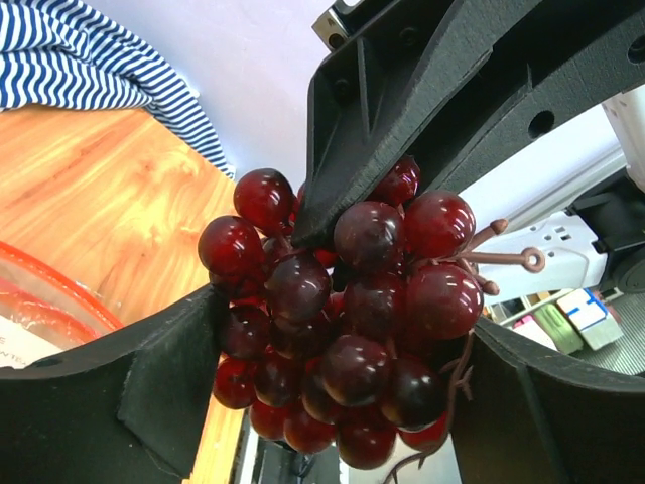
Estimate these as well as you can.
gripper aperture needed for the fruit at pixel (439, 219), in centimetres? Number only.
1.7
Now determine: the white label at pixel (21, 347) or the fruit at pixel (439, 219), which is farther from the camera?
white label
